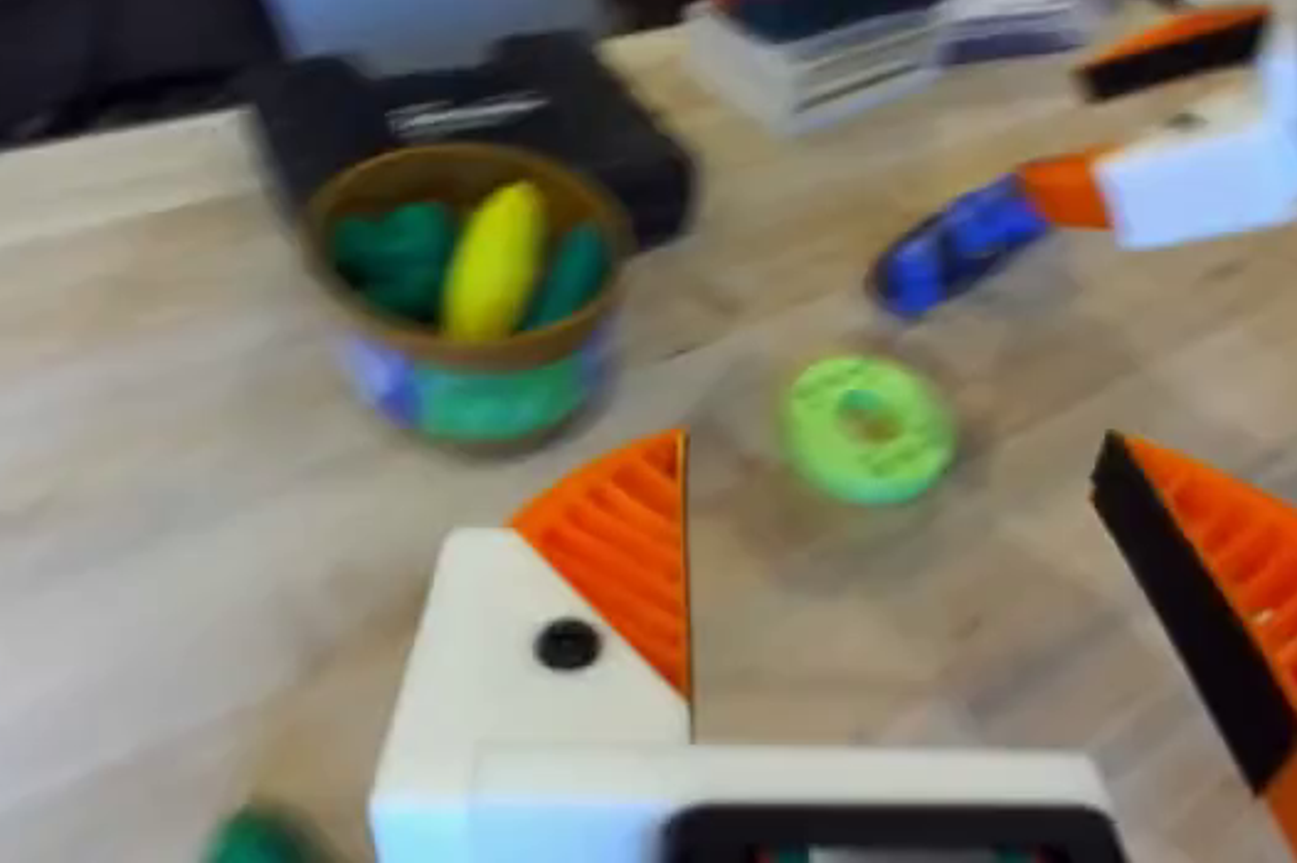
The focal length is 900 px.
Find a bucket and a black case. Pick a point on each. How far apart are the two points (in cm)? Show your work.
Bucket: at (484, 395), depth ≈ 39.2 cm
Black case: at (546, 99), depth ≈ 54.5 cm
Difference across the image ≈ 18.5 cm
Depth difference = 54.5 − 39.2 = 15.3 cm
Total distance = √(difference across the image² + depth difference²) = √(18.5² + 15.3²) = 24.0 cm
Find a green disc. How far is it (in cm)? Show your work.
Position in the image: (869, 422)
Edges: (785, 430), (955, 430)
Span in the image = 955 − 785 = 170 px
True span ≈ 9.3 cm
Distance = focal length × true span / span in the image = 900 × 9.3 / 170 = 49.2 cm
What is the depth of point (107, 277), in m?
0.485
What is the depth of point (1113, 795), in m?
0.386
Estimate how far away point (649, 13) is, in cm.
178.4
